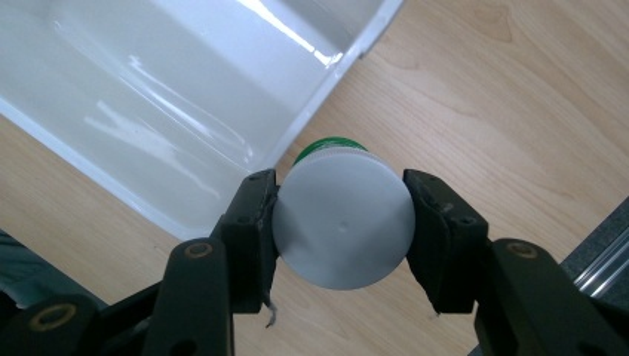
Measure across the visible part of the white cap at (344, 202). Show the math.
Actual size ≈ 4.0 cm
Endpoints: (344, 147), (344, 288)
Apparent size = 288 - 147 = 141 px
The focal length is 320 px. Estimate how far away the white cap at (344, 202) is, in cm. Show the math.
Distance = focal length * actual size / apparent size = 320 * 4.0 / 141 = 9.1 cm
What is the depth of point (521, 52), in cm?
25.9
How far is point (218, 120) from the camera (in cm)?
27.4
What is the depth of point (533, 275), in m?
0.061
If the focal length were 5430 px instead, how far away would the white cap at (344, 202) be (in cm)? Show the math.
Distance = focal length * actual size / apparent size = 5430 * 4.0 / 141 = 154.0 cm
